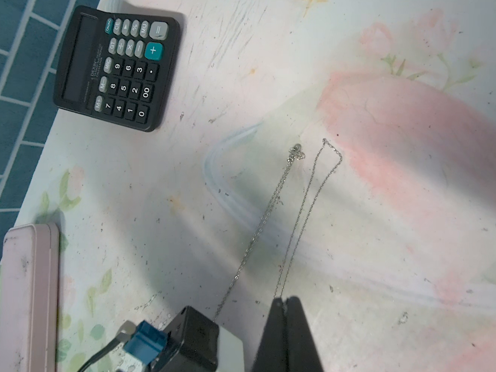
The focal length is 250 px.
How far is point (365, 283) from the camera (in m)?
0.174
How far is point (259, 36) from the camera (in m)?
0.235
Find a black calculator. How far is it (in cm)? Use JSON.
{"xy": [117, 56], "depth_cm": 28.9}
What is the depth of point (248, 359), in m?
0.206
